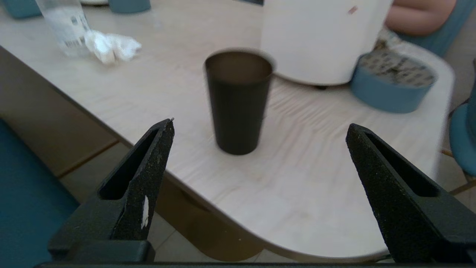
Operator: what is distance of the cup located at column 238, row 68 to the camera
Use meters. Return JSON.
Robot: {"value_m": 0.286}
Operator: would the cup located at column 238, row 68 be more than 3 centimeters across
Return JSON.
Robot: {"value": true}
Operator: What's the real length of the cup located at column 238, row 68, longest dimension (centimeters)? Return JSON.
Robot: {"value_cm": 13.0}
